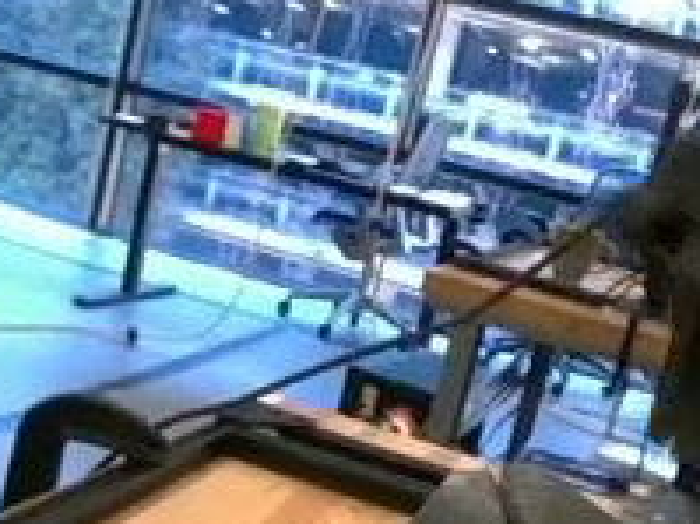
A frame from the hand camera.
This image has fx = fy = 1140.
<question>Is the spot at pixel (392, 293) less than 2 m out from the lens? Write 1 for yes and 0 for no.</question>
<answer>0</answer>
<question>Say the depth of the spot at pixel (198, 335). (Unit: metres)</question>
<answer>4.237 m.</answer>
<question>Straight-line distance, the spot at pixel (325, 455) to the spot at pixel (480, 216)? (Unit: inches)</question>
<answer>130.4 in.</answer>
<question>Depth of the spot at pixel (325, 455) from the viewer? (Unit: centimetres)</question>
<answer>83.8 cm.</answer>
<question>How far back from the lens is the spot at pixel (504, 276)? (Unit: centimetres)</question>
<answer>208.2 cm.</answer>
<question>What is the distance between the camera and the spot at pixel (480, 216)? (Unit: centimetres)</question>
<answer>410.0 cm.</answer>
